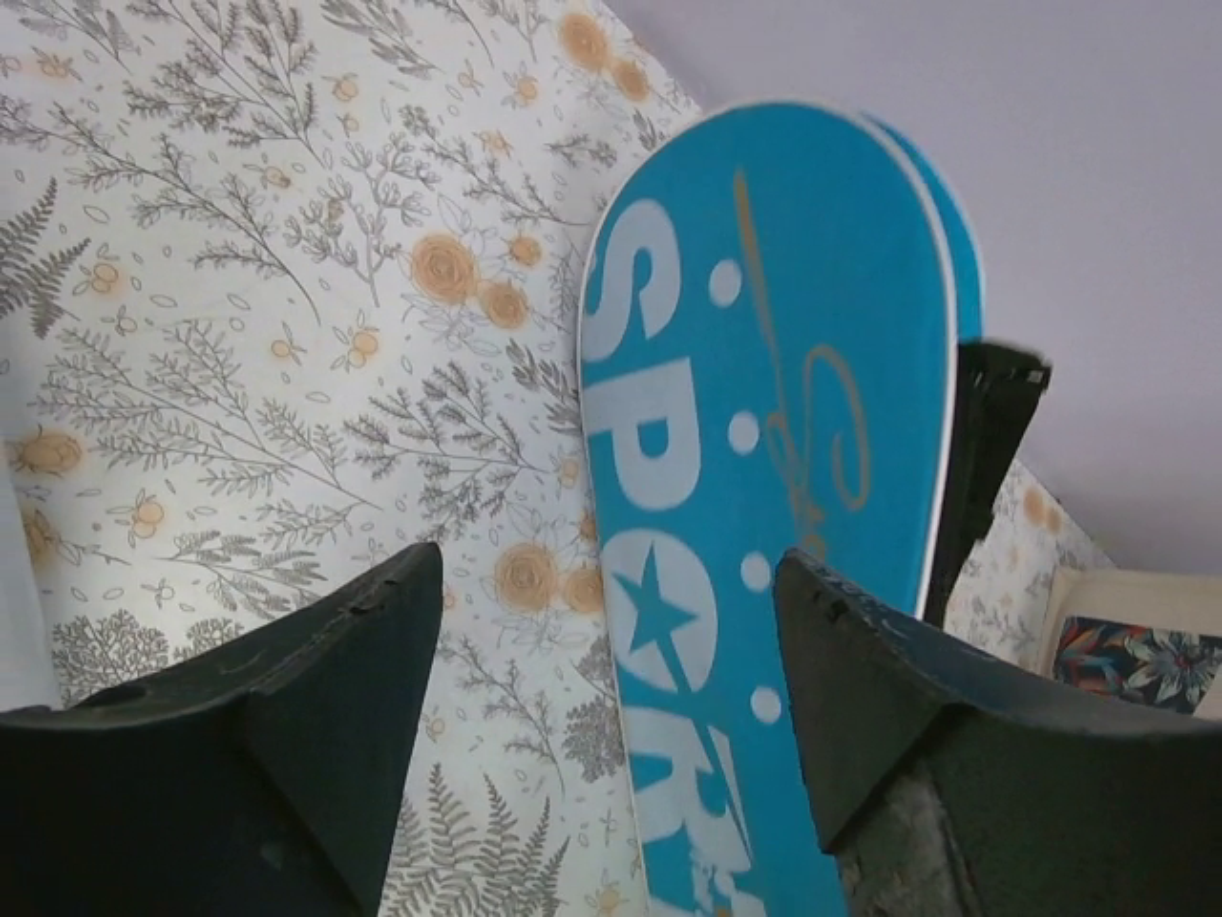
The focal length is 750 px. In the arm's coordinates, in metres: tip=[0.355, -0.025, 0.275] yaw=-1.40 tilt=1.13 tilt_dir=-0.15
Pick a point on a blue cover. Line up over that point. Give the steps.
Blue cover: at (770, 306)
Going straight down, the gripper lands at: (309, 574)
Error right in the picture ≈ 0.147 m
Error up in the picture ≈ 0.118 m
Picture right, in the arm's axes = (cos(yaw), sin(yaw)) = (cos(-1.40), sin(-1.40)) = (0.170, -0.985)
Picture up, in the arm's axes = (-sin(yaw), cos(yaw)) = (0.985, 0.170)
Move = error right × picture right + error up × picture up = 0.147 × (0.170, -0.985) + 0.118 × (0.985, 0.170) = (0.141, -0.125) m
Target = tip + move = (0.355, -0.025) + (0.141, -0.125) = (0.496, -0.150) m
Length of the move = √(0.141² + (-0.125)²) = 0.188 m
Lined up before the move (within 0.02 m)? 0.188 ≥ 0.02, so no
